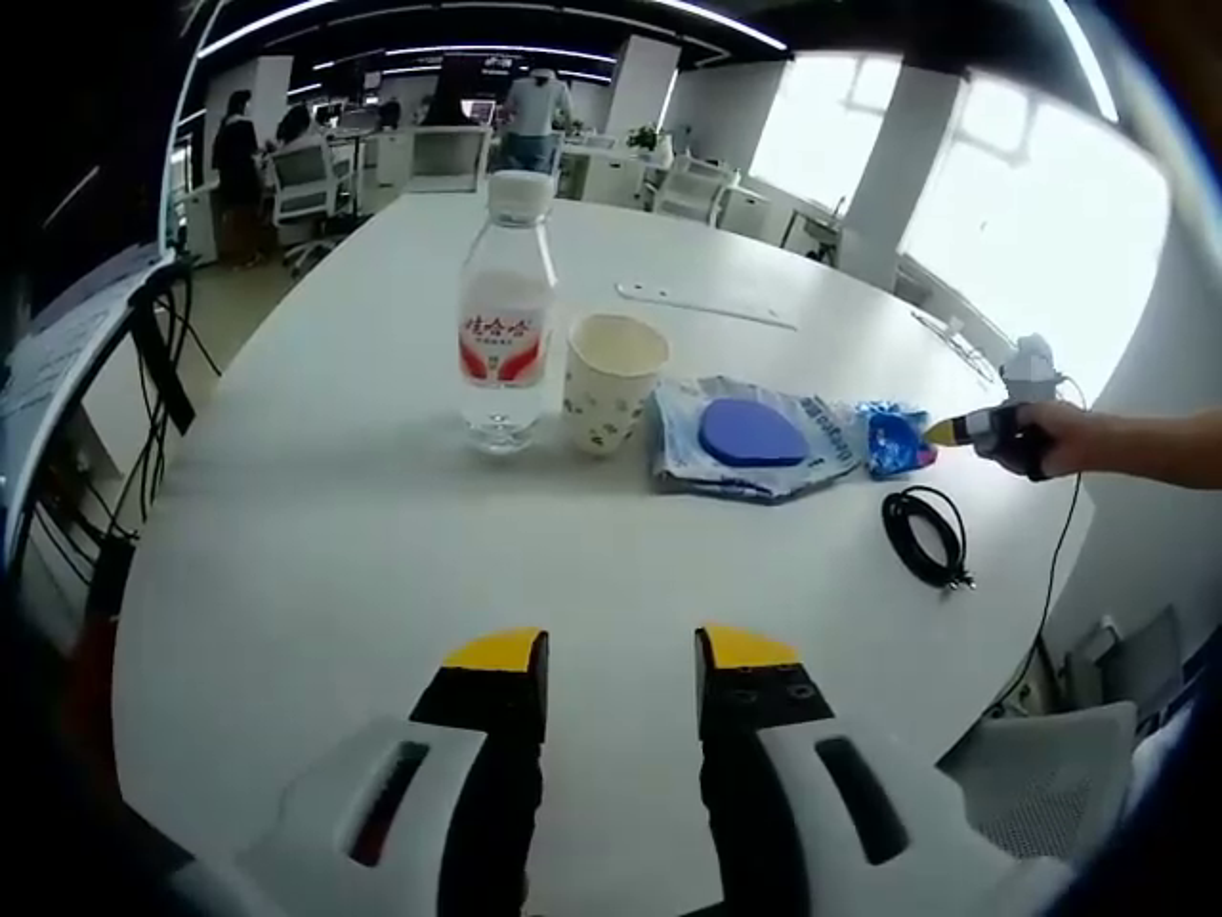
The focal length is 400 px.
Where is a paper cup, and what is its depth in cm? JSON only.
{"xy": [613, 383], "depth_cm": 22.6}
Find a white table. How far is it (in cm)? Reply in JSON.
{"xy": [306, 554], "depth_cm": 17.4}
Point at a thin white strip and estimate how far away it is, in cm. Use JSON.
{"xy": [701, 306], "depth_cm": 52.0}
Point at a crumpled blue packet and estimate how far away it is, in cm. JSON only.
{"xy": [890, 436], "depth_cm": 34.4}
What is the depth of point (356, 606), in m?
0.167
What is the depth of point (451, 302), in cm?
38.8
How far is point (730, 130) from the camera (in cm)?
389.9
